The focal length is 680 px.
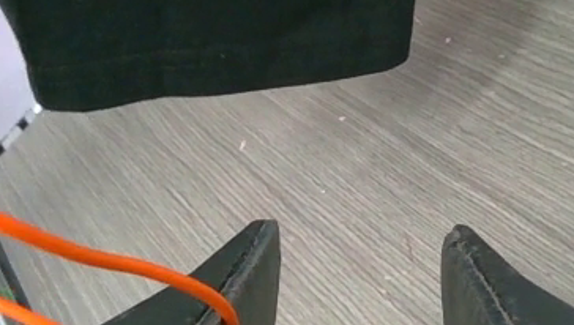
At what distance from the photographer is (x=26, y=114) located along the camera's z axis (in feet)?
2.061

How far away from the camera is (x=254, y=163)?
411mm

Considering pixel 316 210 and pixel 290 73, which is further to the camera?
pixel 316 210

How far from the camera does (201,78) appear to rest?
27.2cm

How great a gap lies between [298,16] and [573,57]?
0.144 metres

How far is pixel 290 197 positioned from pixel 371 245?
2.53 inches

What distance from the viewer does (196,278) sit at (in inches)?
4.38

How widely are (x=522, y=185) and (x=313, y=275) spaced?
4.47 inches

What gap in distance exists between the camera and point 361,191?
0.354m

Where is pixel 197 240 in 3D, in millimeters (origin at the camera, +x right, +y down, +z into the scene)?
(-50, 45, 405)

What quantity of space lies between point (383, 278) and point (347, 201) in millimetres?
51

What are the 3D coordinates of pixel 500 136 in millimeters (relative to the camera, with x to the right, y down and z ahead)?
(104, -13, 321)

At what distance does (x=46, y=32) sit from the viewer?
0.244m

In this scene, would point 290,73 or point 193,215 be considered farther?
point 193,215

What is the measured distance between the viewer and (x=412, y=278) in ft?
1.024

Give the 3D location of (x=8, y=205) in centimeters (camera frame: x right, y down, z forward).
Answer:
(-20.6, 3.2, 53.9)

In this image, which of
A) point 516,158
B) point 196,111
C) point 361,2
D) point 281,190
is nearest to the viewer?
point 361,2

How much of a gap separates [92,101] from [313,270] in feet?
0.465

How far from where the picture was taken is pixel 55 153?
0.541 m

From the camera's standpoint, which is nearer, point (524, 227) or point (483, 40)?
point (524, 227)

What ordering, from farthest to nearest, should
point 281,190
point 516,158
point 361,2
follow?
point 281,190
point 516,158
point 361,2

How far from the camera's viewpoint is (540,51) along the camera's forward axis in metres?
0.332

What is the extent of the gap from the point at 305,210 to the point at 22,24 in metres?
0.178
